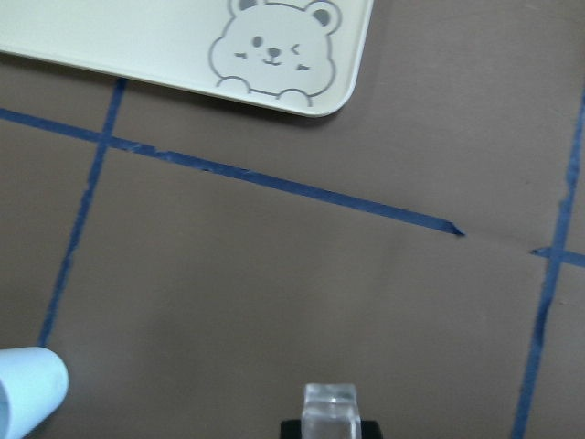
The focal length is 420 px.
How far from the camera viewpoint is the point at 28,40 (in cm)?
39.0

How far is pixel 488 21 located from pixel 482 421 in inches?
13.11

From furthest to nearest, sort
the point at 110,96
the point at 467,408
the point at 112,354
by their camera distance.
the point at 110,96, the point at 112,354, the point at 467,408

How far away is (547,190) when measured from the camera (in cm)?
34.8

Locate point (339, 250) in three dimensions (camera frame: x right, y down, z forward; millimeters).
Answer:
(39, 27, 354)

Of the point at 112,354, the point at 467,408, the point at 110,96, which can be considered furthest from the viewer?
the point at 110,96

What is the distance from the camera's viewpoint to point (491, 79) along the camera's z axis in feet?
1.181

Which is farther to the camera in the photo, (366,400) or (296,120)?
(296,120)

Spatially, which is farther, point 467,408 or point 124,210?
point 124,210

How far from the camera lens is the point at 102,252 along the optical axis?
0.367 m

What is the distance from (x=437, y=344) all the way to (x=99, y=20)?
16.24 inches

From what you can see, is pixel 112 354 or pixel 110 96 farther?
pixel 110 96

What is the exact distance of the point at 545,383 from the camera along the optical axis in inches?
13.11

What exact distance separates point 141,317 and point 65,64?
237mm

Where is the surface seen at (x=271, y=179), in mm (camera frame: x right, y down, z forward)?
(-19, -33, 363)

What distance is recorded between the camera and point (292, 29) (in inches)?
14.76

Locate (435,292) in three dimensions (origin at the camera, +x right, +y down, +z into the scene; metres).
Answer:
(0.116, 0.060, 0.346)

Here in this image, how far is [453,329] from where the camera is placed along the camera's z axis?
0.342m

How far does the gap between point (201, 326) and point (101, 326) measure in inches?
3.40

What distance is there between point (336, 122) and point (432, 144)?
8.3cm

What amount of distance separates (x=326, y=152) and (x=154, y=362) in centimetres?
22.9

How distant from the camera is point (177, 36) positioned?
1.251ft

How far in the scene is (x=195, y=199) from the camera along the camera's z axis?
36.6 cm
